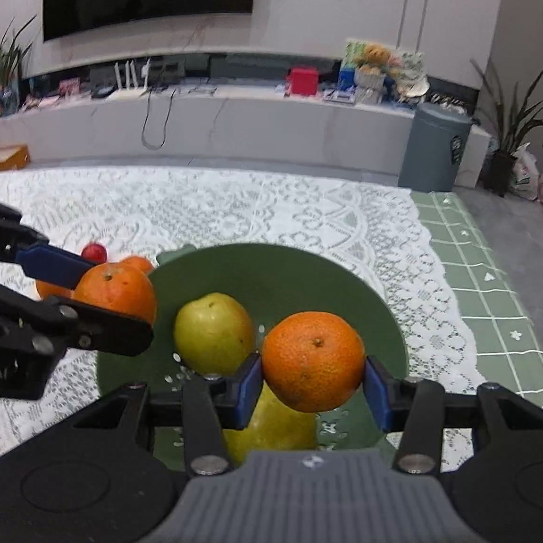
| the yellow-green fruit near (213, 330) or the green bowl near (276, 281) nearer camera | the yellow-green fruit |
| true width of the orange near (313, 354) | 4 cm |
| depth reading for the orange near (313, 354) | 13 cm |
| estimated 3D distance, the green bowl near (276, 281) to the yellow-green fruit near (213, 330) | 7 cm |
